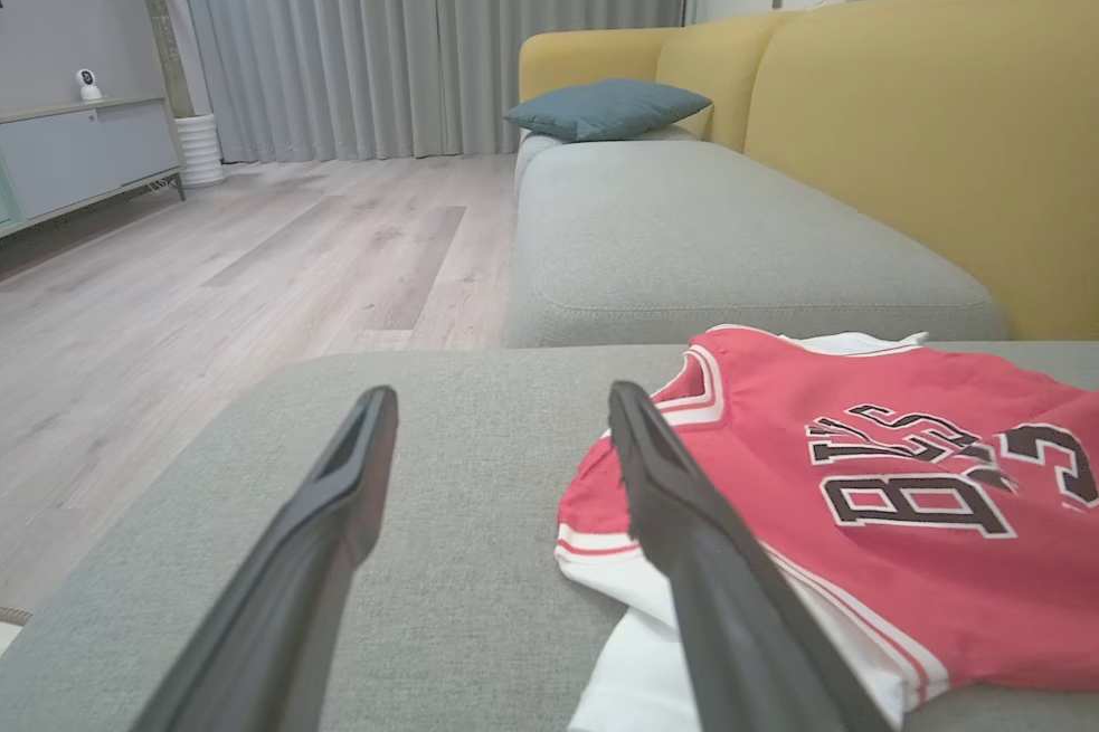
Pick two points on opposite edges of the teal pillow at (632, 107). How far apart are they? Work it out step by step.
Real size ≈ 64.3 cm
Opposite edges: (504, 118), (710, 101)
Size in pixels = √((710 - 504)² + (118 - 101)²) = 207 px
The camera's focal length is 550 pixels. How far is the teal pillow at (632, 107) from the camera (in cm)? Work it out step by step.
Depth = focal length · real size / size in pixels = 550 · 64.3 / 207 = 170.8 cm
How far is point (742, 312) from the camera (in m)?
0.593
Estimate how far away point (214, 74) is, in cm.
344.1
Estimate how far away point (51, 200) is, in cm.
191.9
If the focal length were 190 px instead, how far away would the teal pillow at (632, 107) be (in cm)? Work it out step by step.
Depth = focal length · real size / size in pixels = 190 · 64.3 / 207 = 59.0 cm
